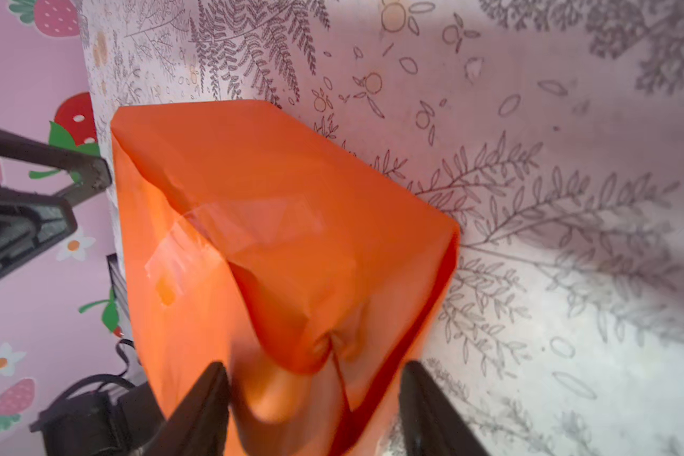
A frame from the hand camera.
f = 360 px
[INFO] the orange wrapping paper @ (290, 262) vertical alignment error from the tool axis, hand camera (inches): 1.1 up
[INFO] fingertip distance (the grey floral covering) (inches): 4.4
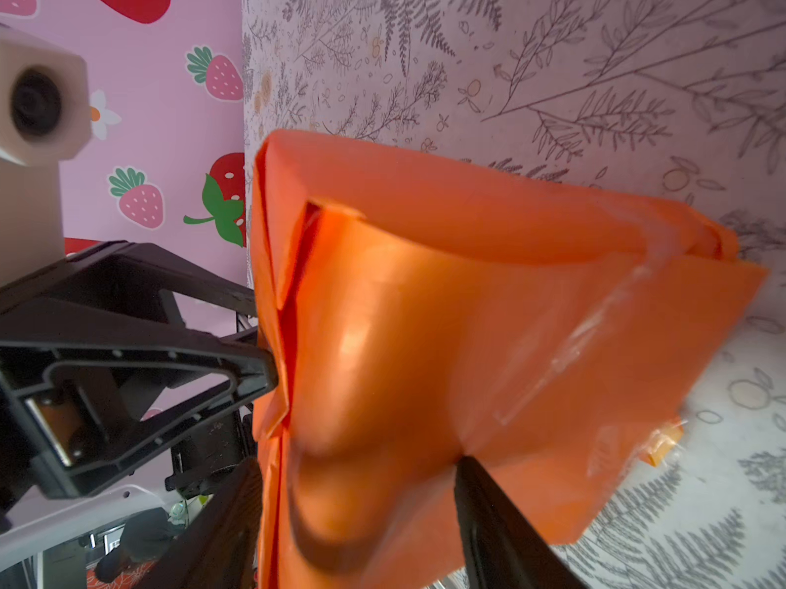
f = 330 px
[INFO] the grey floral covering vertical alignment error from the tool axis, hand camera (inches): 3.6 up
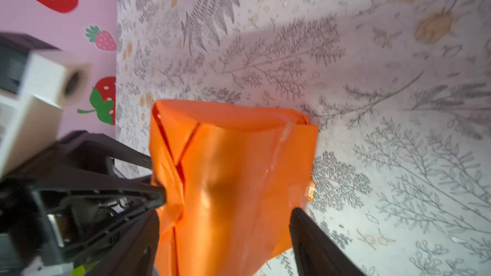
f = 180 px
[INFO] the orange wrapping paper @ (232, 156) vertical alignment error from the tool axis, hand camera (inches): 0.7 up
